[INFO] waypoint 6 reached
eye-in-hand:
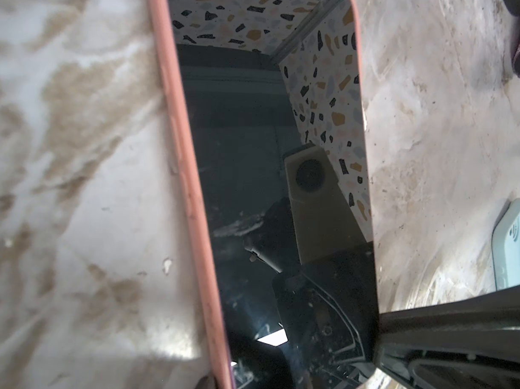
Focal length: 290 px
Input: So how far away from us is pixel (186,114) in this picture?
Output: Roughly 3.3 inches
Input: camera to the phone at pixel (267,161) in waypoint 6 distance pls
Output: Roughly 4.1 inches
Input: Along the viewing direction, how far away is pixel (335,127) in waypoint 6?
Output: Roughly 4.7 inches
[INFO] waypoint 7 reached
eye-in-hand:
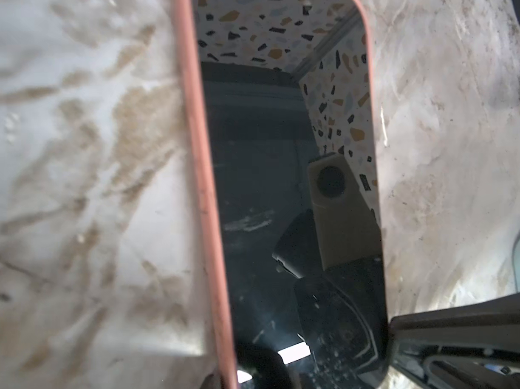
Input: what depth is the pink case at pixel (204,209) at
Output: Roughly 3.5 inches
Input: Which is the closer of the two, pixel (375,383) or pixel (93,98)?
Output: Pixel (93,98)
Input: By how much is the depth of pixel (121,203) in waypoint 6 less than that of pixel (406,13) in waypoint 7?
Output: 3.4 inches
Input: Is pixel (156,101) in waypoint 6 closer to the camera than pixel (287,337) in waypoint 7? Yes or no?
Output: Yes
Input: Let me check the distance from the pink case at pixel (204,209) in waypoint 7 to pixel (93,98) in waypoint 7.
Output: Roughly 1.6 inches
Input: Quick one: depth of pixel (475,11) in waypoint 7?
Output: Roughly 8.3 inches
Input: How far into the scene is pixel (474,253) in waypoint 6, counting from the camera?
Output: Roughly 9.1 inches
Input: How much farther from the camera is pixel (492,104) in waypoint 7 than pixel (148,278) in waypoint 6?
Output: 5.8 inches
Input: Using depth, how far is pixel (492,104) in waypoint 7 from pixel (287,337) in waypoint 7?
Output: Roughly 9.3 inches
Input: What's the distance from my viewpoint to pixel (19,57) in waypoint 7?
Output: Roughly 2.8 inches
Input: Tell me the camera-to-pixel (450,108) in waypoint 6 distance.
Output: Roughly 7.8 inches
